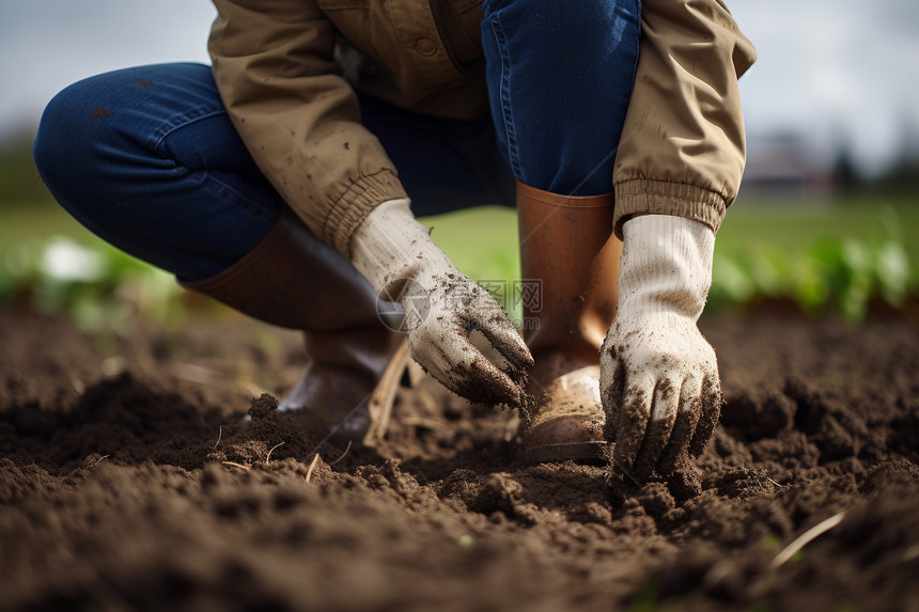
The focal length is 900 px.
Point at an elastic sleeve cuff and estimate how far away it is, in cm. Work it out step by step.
Pixel: (667, 202)
Edge pixels: (616, 199), (727, 207)
Span in the image = sqrt((727 - 616)**2 + (207 - 199)**2) = 111 px
Actual span ~ 10.4 cm
Distance = focal length * actual span / span in the image = 900 * 10.4 / 111 = 84.3 cm
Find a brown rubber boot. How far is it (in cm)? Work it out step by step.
Pixel: (566, 318)
Edge pixels: (564, 459), (566, 197)
Span in the image = sqrt((566 - 564)**2 + (459 - 197)**2) = 262 px
Actual span ~ 27.3 cm
Distance = focal length * actual span / span in the image = 900 * 27.3 / 262 = 93.8 cm
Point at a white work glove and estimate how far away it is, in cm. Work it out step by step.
Pixel: (659, 347)
Edge pixels: (653, 473), (666, 217)
Span in the image = sqrt((666 - 653)**2 + (473 - 217)**2) = 256 px
Actual span ~ 23.9 cm
Distance = focal length * actual span / span in the image = 900 * 23.9 / 256 = 84.0 cm
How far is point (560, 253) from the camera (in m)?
0.92
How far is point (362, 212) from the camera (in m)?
0.91
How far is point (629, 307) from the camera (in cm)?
84.9
